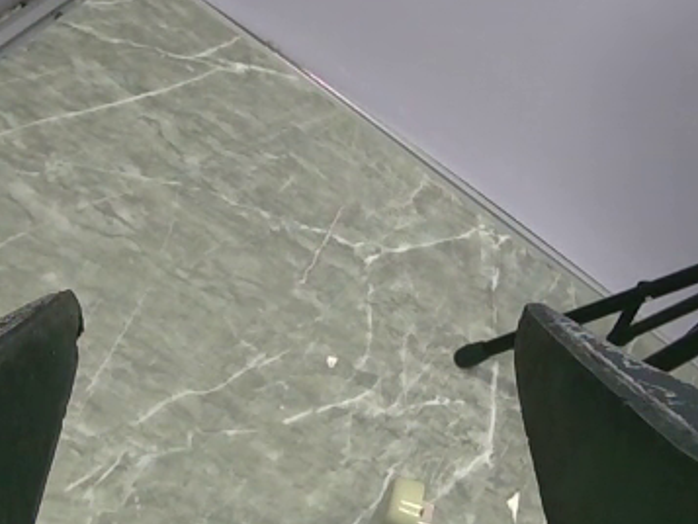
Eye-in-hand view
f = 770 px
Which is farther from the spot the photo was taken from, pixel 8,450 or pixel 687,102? Pixel 687,102
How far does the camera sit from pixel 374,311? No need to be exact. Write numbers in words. Sixty-two centimetres
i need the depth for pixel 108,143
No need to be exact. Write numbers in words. Fifty-six centimetres
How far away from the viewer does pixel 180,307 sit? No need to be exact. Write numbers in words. Fifty-two centimetres
